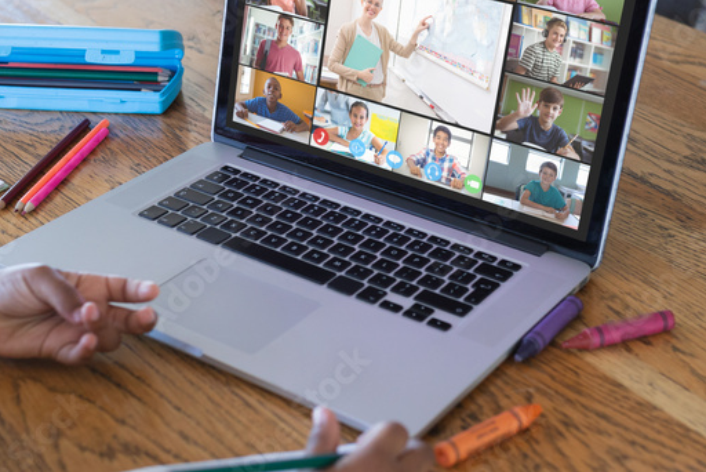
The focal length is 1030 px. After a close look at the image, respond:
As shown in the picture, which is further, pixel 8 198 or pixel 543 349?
pixel 8 198

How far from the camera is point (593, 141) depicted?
0.83 meters

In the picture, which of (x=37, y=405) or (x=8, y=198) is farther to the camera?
(x=8, y=198)

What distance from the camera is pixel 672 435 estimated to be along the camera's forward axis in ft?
2.32

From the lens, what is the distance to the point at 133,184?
963mm

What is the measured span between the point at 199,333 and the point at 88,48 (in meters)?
0.48

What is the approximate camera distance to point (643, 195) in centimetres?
100

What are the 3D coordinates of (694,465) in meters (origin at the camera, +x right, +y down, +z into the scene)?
(0.23, 0.15, 0.68)

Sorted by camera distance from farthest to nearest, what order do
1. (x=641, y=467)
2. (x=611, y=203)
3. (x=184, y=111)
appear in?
(x=184, y=111) → (x=611, y=203) → (x=641, y=467)

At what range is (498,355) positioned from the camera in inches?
29.7

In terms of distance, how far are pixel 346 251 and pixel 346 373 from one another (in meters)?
0.16

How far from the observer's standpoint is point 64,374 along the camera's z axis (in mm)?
755

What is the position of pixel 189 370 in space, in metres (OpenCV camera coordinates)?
(-0.12, 0.10, 0.76)

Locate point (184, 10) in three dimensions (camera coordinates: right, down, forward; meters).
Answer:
(-0.22, -0.30, 1.36)

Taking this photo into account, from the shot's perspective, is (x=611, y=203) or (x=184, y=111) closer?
(x=611, y=203)

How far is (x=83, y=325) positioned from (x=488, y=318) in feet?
1.00

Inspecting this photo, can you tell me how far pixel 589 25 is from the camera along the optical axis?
0.81 metres

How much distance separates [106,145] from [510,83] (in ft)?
1.43

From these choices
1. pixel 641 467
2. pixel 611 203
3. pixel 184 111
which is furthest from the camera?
pixel 184 111

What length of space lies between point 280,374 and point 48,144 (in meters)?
0.46

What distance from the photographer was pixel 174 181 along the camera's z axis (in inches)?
38.0

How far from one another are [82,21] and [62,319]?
2.14ft

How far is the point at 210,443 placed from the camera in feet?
2.28
